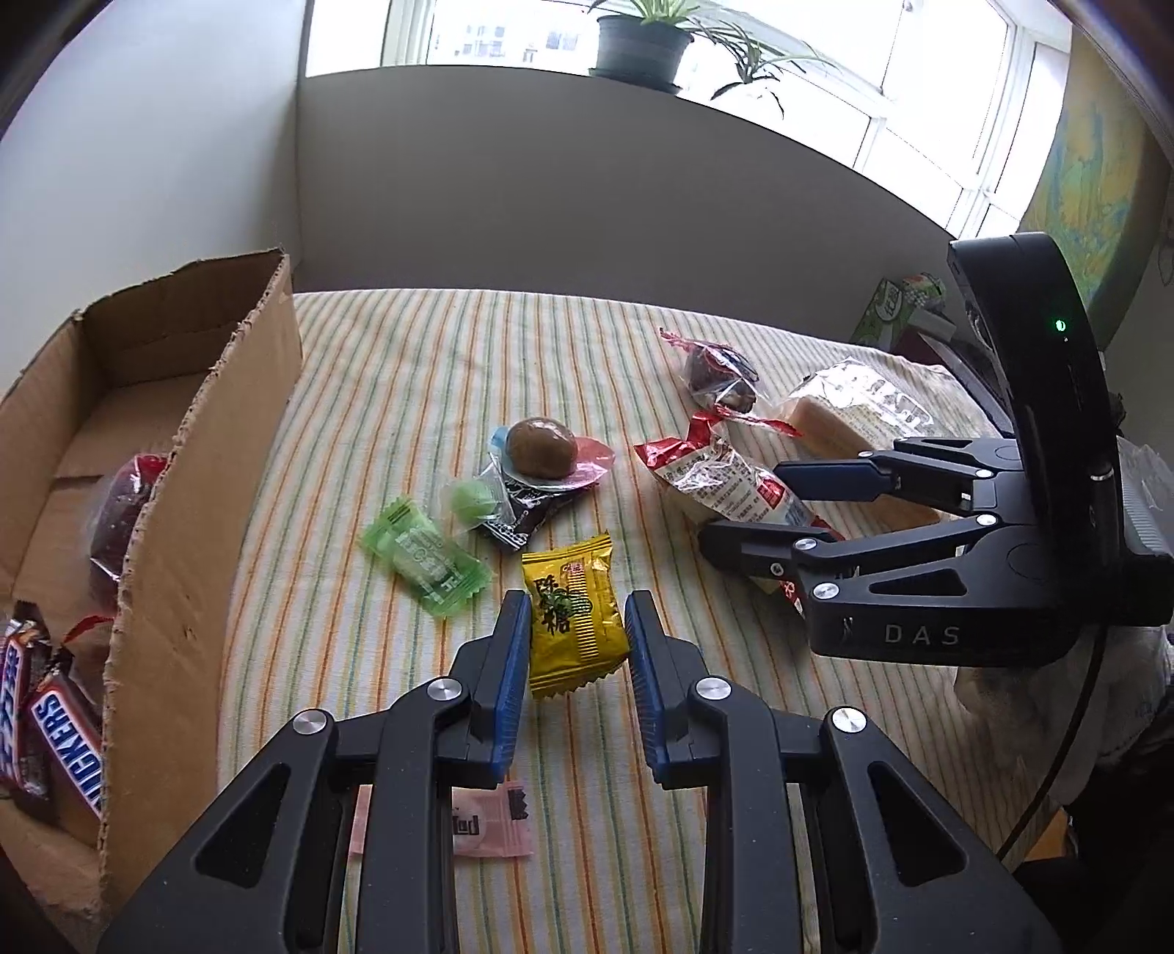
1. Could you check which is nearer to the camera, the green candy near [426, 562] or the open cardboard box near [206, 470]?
The open cardboard box.
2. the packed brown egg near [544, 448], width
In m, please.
~0.027 metres.
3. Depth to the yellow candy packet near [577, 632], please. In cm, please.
~11.2 centimetres.
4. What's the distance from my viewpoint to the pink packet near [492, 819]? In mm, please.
~93 millimetres.
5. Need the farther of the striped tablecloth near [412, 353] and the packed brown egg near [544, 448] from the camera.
The striped tablecloth.
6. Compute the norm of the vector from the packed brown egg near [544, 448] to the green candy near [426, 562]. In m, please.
~0.059 metres.
